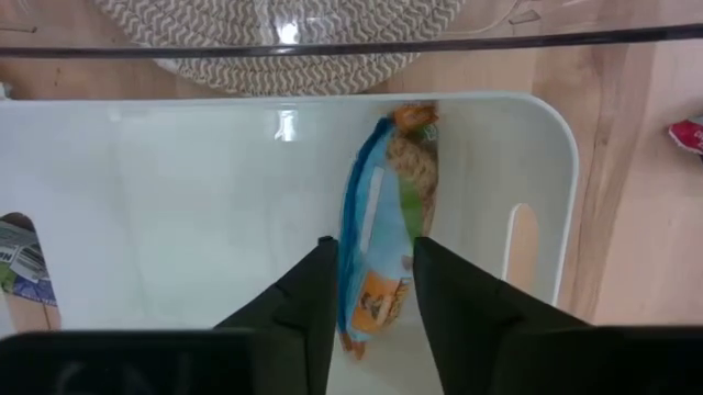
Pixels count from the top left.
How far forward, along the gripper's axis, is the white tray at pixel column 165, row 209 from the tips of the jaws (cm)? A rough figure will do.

7

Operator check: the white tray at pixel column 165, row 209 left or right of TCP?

left

